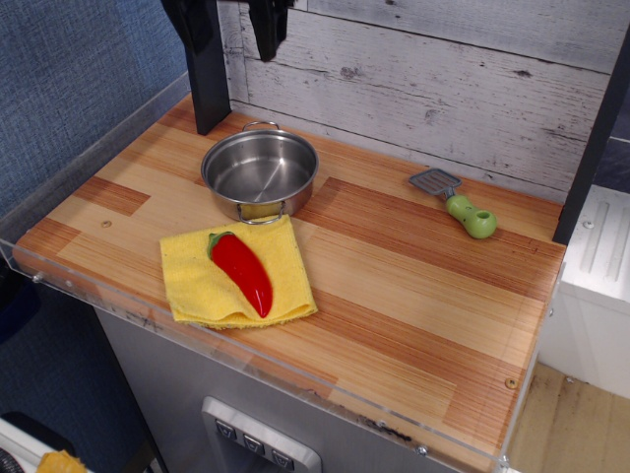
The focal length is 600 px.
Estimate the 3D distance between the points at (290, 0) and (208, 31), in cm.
8.4
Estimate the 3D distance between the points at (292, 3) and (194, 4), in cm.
7.6
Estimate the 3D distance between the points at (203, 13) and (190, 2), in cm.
1.8
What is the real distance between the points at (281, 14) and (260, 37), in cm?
2.4
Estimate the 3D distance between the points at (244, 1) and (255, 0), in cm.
1.8
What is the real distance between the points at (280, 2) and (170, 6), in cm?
7.5
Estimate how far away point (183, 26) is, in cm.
40.1
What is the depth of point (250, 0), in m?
0.367
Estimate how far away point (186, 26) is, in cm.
40.1
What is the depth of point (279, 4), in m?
0.374
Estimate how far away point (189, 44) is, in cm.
41.4
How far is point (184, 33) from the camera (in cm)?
40.6
